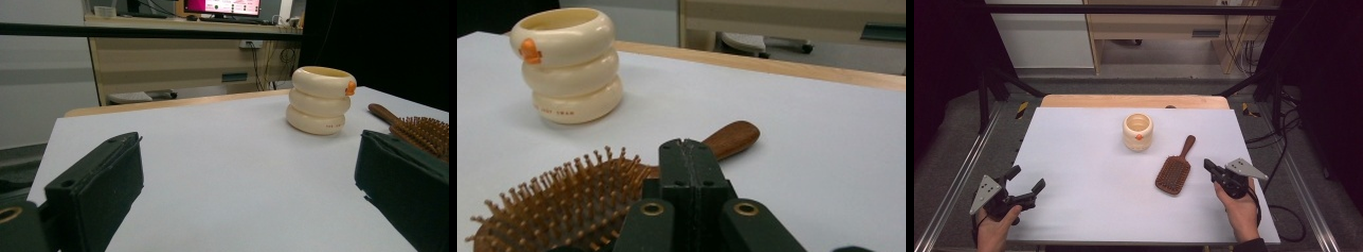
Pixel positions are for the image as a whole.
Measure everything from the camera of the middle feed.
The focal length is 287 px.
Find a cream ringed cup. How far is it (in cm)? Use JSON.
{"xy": [567, 71], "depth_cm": 27.1}
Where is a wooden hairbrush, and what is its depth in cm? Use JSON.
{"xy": [571, 224], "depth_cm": 12.3}
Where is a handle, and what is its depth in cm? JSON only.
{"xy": [731, 135], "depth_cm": 25.1}
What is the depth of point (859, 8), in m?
1.111
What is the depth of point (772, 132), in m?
0.281
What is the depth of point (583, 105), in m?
0.293
